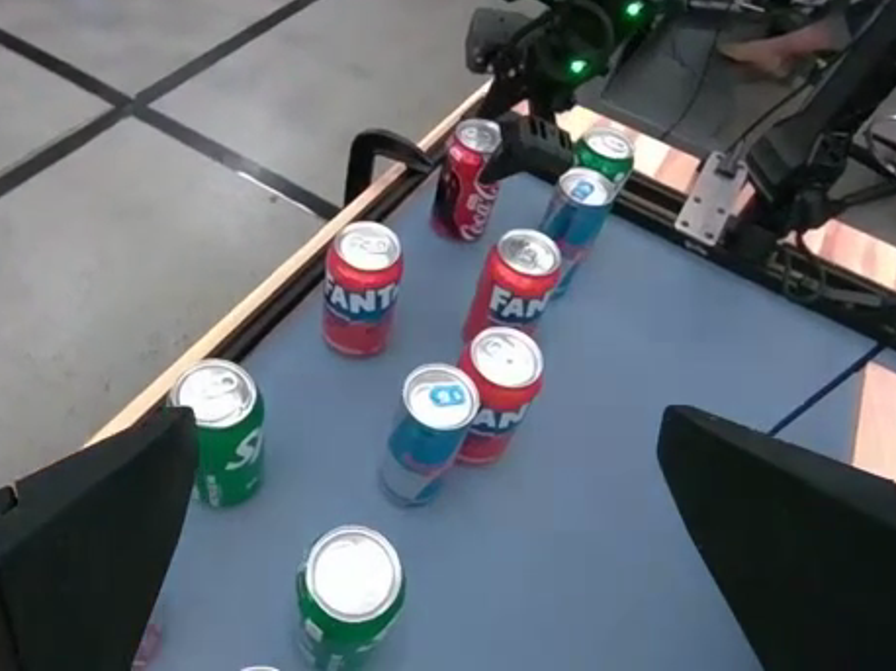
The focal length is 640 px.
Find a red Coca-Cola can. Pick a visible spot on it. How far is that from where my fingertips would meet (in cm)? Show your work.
Where the fingertips would meet: at (431, 435), depth: about 11.0 cm
Red Coca-Cola can: at (464, 204), depth: about 66.0 cm
Forward = object depth - fingertip depth = 66.0 - 11.0 = 55.0 cm
Right of the fingertips: about 8.6 cm
Down from the fingertips: about -14.4 cm
Straight-line distance = sqrt(forward^2 + right^2 + down^2) = sqrt(55.0^2 + 8.6^2 + (-14.4)^2) = 57.5 cm
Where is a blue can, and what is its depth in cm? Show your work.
Location: (441, 396)
Edge pixels: (396, 426), (460, 445)
Span in pixels = sqrt((460 - 396)^2 + (445 - 426)^2) = 67 px
Actual span: about 4.6 cm
Distance = focal length * actual span / span in pixels = 640 * 4.6 / 67 = 43.9 cm
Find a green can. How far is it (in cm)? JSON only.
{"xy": [216, 388], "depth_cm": 43.4}
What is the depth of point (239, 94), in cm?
220.3
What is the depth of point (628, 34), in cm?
50.2
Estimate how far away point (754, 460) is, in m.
0.08
